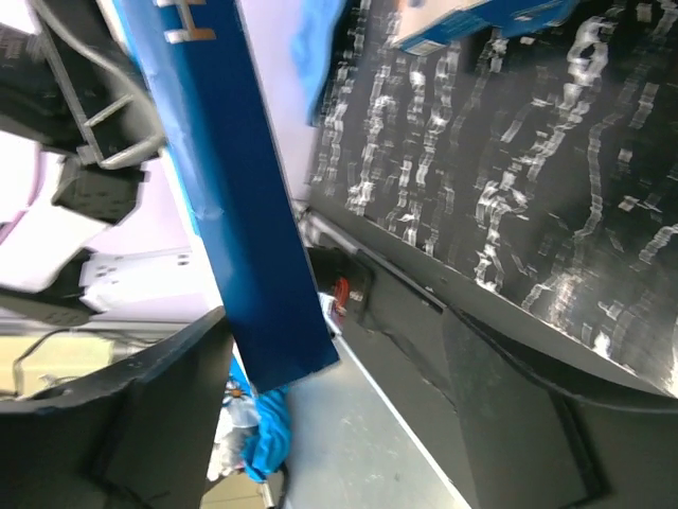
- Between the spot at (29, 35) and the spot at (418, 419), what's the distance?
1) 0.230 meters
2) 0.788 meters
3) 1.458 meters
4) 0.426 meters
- 4
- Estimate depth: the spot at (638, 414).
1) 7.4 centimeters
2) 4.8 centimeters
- 2
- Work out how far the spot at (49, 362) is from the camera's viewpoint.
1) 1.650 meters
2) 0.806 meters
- 2
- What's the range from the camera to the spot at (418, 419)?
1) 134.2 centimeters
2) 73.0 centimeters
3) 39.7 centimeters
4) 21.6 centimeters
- 3
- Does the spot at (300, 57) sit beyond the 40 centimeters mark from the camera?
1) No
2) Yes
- 2
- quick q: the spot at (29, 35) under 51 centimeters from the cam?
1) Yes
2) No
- 1
